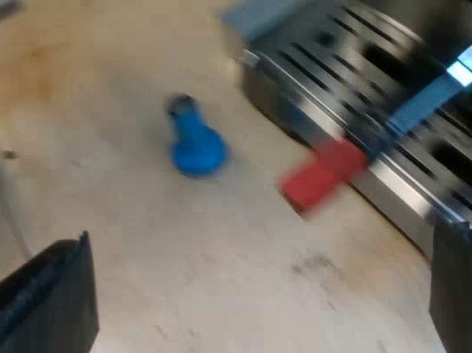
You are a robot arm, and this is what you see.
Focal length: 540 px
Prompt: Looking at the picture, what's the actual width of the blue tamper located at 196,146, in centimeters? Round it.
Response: 4 centimeters wide.

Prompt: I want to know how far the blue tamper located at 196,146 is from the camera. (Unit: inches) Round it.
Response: Around 18 inches.

